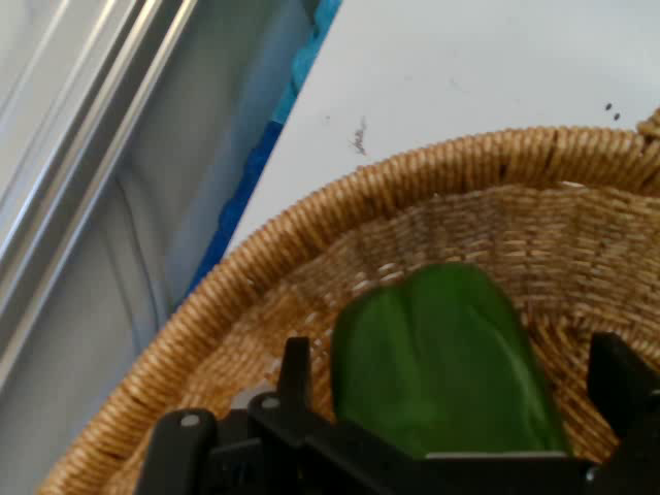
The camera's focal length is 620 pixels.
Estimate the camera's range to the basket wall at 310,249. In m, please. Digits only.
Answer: 0.205
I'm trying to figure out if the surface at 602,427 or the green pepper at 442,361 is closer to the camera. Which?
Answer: green pepper at 442,361
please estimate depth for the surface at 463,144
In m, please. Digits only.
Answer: 0.188
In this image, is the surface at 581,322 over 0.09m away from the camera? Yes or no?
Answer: Yes.
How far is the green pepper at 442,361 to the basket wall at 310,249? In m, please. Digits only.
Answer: 0.057
